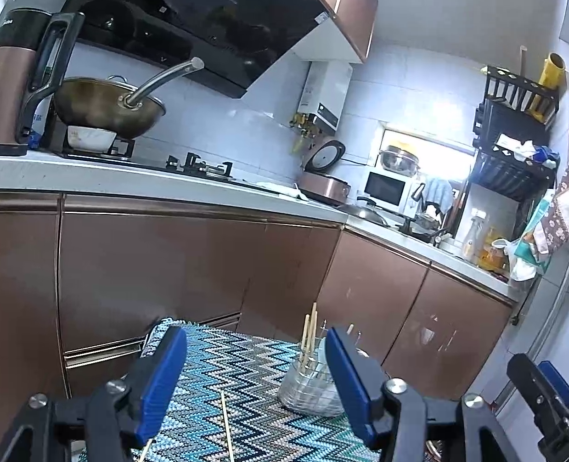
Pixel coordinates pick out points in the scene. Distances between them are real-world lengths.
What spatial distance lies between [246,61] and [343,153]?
3.306ft

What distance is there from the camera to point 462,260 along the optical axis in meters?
1.121

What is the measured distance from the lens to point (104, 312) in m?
0.467

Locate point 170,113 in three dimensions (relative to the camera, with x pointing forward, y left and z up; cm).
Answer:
(101.3, 44.9, 48.9)

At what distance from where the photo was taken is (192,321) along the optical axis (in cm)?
69.8

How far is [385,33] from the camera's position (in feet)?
5.222

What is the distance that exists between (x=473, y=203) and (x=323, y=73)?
119.1 centimetres

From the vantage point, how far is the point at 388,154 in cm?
171.3

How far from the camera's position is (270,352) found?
2.037 feet

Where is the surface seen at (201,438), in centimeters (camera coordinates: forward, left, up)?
(32.9, 11.9, -31.5)

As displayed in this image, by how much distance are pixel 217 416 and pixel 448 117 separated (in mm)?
1987

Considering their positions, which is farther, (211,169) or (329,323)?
(329,323)

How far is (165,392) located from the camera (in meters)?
0.083

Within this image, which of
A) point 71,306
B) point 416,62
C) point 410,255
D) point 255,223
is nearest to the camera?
point 71,306

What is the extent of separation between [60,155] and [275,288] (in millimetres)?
801

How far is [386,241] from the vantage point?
47.44 inches

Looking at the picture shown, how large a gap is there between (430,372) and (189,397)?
3.646 ft

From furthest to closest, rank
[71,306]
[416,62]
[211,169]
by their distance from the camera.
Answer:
[416,62]
[211,169]
[71,306]

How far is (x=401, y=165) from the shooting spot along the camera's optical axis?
5.511 feet

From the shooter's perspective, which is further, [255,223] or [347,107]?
[347,107]

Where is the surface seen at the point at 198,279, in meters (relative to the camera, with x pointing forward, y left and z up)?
(0.666, 0.213, -0.118)

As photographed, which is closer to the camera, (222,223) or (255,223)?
(222,223)

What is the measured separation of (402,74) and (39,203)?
2139mm
